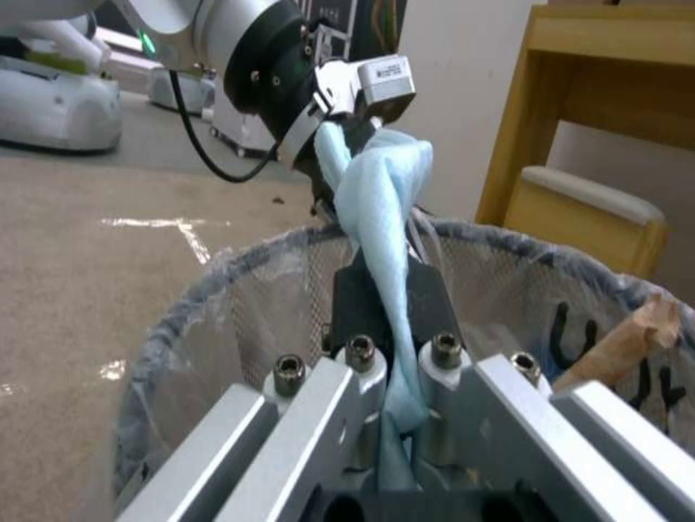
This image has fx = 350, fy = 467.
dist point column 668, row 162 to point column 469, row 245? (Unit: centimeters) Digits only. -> 148.8
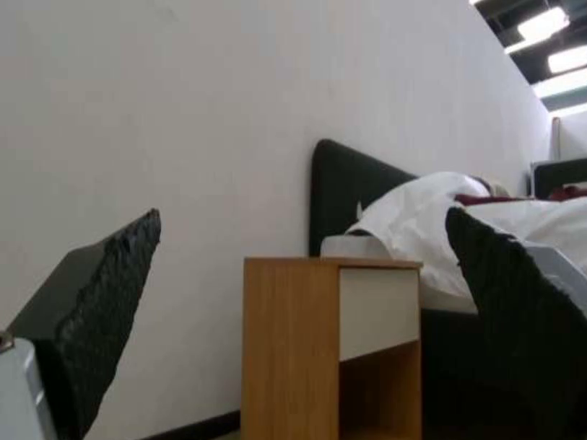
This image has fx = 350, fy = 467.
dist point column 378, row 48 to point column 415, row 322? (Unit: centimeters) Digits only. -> 115.6
